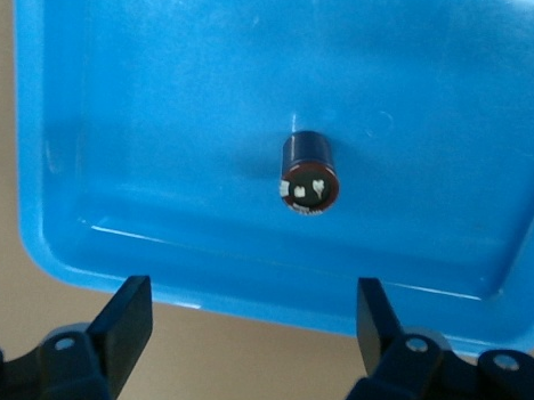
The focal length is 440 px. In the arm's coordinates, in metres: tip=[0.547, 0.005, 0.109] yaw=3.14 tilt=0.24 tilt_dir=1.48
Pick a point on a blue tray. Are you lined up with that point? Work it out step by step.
Blue tray: at (435, 17)
Spot straight below the gripper: (267, 182)
Error right in the image ≈ 0.093 m
Error up in the image ≈ 0.097 m
Image right, in the arm's axes = (cos(yaw), sin(yaw)) = (cos(3.14), sin(3.14)) = (-1.000, 0.002)
Image up, in the arm's axes = (-sin(yaw), cos(yaw)) = (-0.002, -1.000)
Move = error right × image right + error up × image up = 0.093 × (-1.000, 0.002) + 0.097 × (-0.002, -1.000) = (-0.093, -0.097) m
Goal = tip + move = (0.547, 0.005) + (-0.093, -0.097) = (0.454, -0.092) m
Length of the move = √((-0.093)² + (-0.097)²) = 0.134 m
Lined up (within 0.02 m)? 0.134 ≥ 0.02, so no
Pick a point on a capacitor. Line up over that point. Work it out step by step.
Capacitor: at (308, 184)
Spot straight below the gripper: (267, 182)
Error right in the image ≈ 0.023 m
Error up in the image ≈ 0.020 m
Image right, in the arm's axes = (cos(yaw), sin(yaw)) = (cos(3.14), sin(3.14)) = (-1.000, 0.002)
Image up, in the arm's axes = (-sin(yaw), cos(yaw)) = (-0.002, -1.000)
Move = error right × image right + error up × image up = 0.023 × (-1.000, 0.002) + 0.020 × (-0.002, -1.000) = (-0.023, -0.020) m
Goal = tip + move = (0.547, 0.005) + (-0.023, -0.020) = (0.524, -0.015) m
Length of the move = √((-0.023)² + (-0.020)²) = 0.030 m
Lined up to begin with (within 0.02 m)? 0.030 ≥ 0.02, so no
